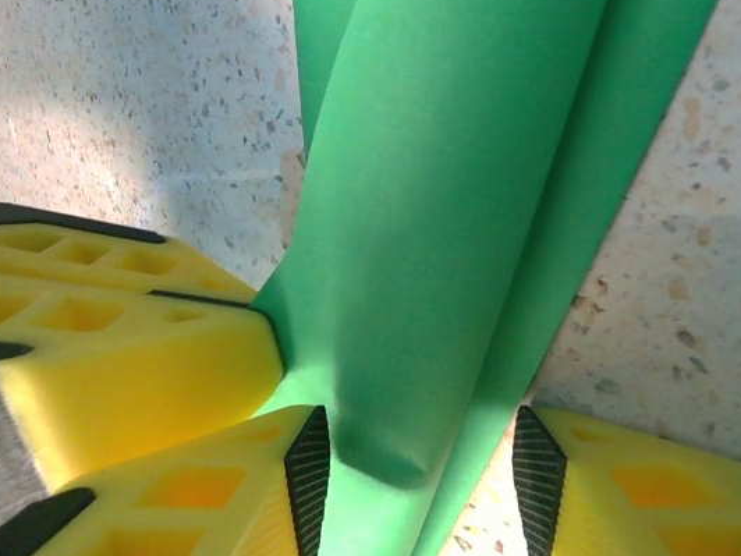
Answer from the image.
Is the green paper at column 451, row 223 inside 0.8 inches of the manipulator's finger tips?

no

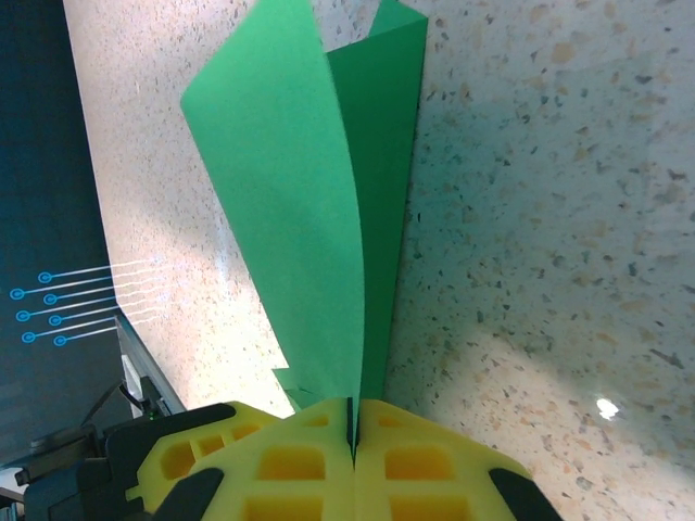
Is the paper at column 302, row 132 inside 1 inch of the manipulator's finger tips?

no

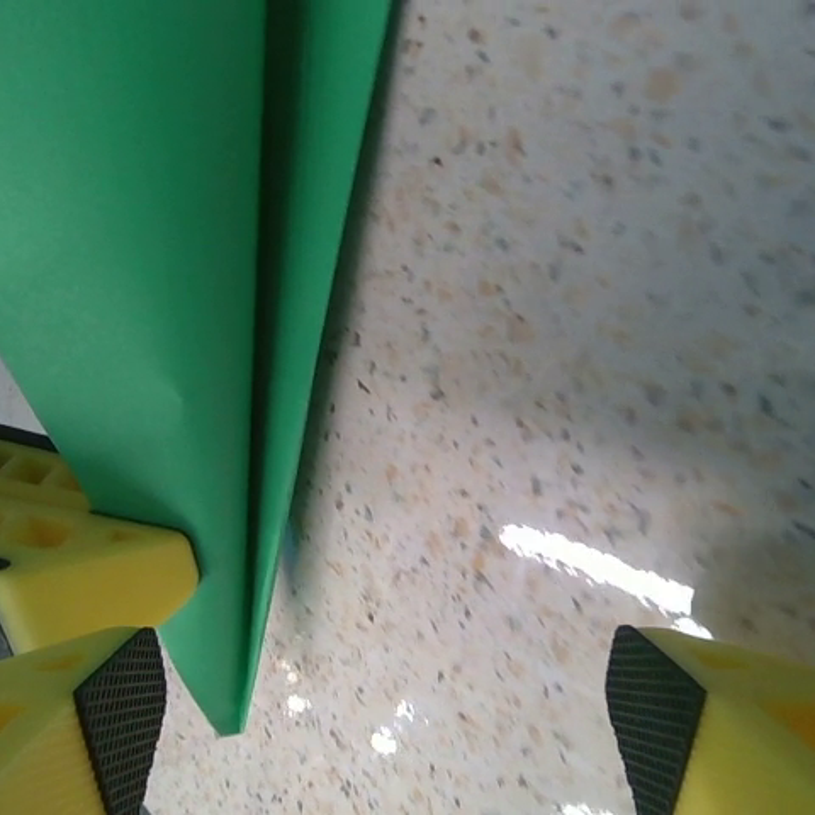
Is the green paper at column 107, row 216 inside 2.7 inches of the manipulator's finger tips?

no

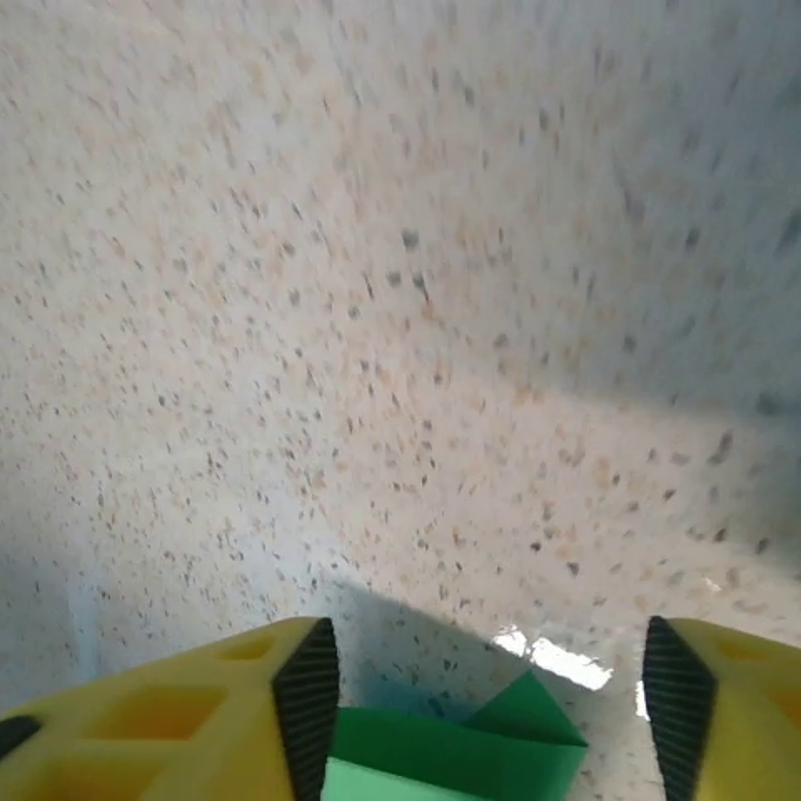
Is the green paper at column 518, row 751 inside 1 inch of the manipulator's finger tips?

no

